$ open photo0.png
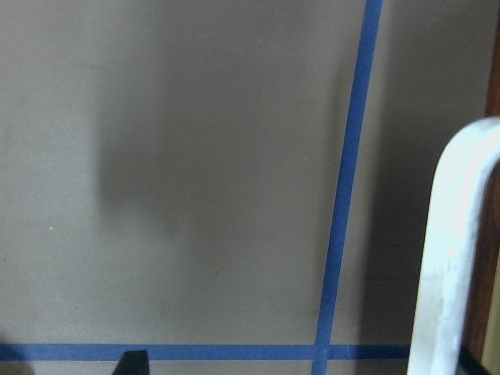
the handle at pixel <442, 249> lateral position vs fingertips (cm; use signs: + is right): 4.0
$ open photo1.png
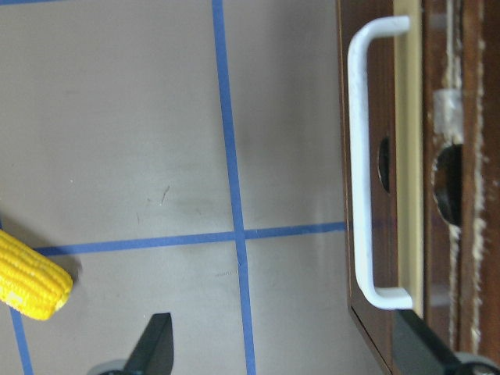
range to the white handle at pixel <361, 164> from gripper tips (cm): 9.8
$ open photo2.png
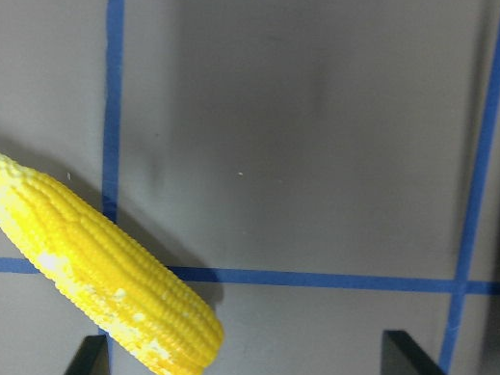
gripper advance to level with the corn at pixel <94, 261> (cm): 9.0
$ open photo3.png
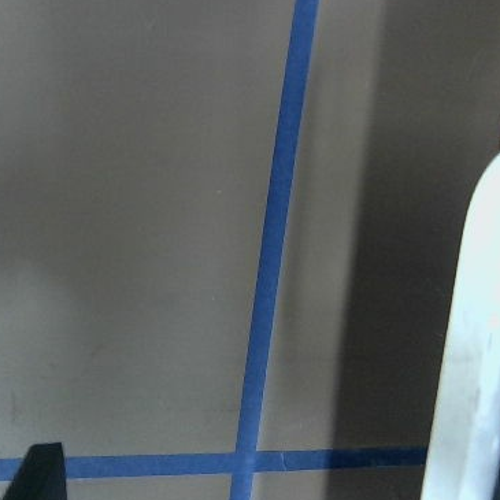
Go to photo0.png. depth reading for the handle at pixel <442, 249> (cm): 13.0
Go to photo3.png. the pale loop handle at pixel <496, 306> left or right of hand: right
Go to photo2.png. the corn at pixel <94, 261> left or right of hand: left
